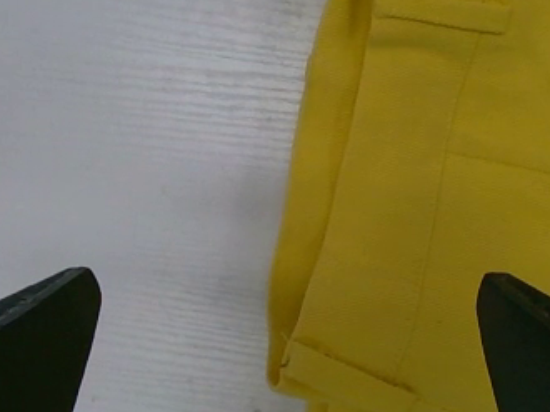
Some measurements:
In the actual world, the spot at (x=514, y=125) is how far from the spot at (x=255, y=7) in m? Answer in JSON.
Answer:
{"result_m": 0.121}
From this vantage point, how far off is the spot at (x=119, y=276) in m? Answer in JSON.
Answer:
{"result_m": 0.297}
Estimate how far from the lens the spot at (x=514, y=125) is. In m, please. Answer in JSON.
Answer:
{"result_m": 0.262}
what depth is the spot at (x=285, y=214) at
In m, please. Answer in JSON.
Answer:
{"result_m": 0.277}
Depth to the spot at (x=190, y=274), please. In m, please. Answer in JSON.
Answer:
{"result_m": 0.294}
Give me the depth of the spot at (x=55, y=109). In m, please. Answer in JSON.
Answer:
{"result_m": 0.294}
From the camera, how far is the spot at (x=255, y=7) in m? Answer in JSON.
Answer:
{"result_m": 0.284}
